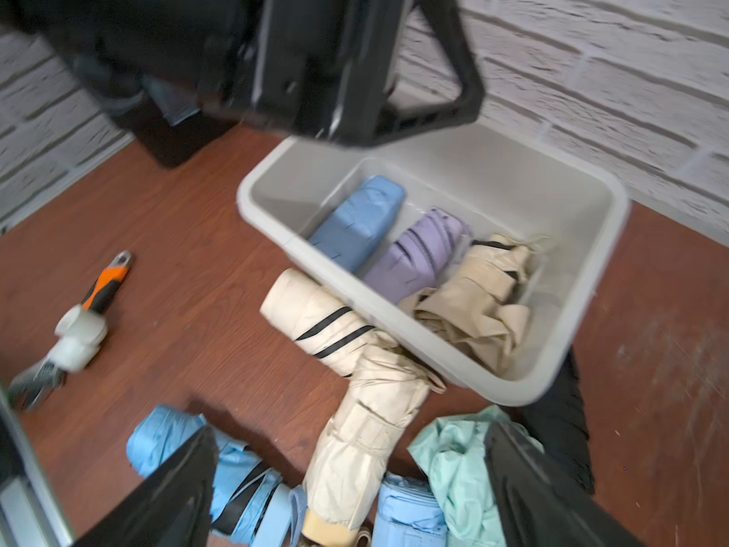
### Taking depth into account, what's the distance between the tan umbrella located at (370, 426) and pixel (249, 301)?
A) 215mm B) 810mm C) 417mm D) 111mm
A) 215mm

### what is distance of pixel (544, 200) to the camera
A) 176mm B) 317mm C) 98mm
B) 317mm

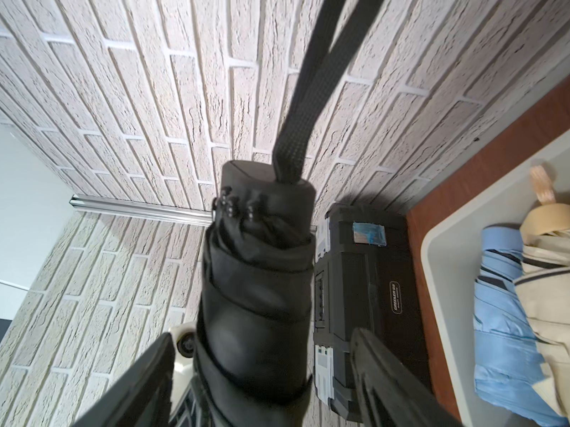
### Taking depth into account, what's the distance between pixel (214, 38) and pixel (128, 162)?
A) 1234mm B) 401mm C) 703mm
B) 401mm

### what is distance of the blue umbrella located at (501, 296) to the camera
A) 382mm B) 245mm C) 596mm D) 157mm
B) 245mm

